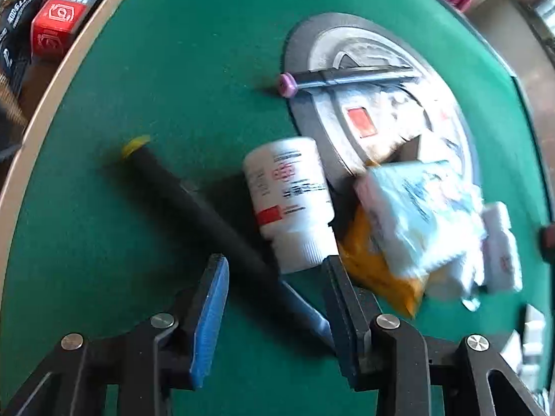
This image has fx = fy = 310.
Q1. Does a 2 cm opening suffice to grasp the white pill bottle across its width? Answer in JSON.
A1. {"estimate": false}

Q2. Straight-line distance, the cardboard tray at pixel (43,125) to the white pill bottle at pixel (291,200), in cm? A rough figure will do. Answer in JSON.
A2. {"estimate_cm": 11}

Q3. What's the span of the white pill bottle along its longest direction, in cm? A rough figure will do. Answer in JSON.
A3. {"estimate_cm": 6}

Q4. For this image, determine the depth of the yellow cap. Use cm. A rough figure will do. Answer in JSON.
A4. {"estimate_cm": 13}

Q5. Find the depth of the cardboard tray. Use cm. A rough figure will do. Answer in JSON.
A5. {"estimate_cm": 10}

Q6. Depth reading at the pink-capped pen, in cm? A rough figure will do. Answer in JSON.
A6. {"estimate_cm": 20}

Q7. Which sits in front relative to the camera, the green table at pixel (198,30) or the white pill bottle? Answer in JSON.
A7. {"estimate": "white pill bottle"}

